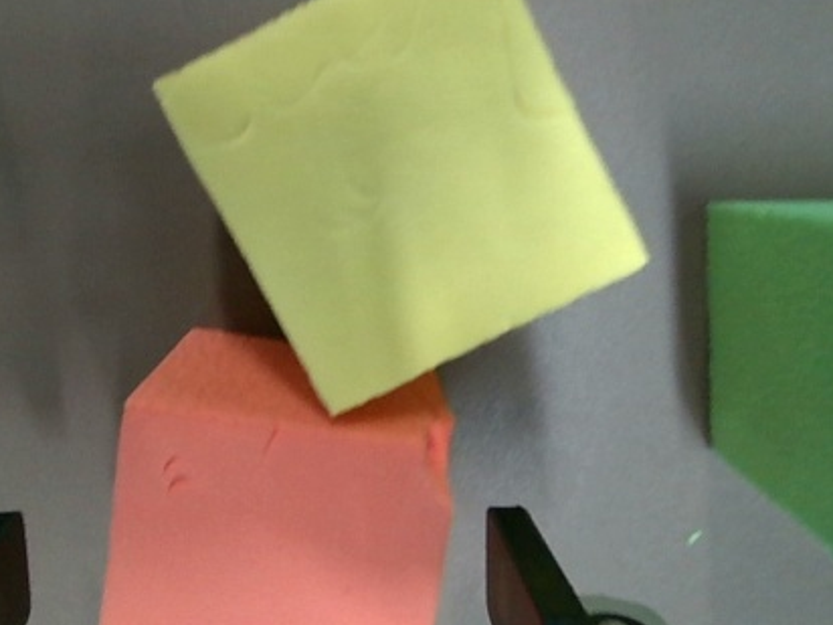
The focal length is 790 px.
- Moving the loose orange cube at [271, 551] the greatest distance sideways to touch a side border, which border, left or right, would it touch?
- Right
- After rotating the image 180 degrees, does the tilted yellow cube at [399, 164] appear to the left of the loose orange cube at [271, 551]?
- Yes
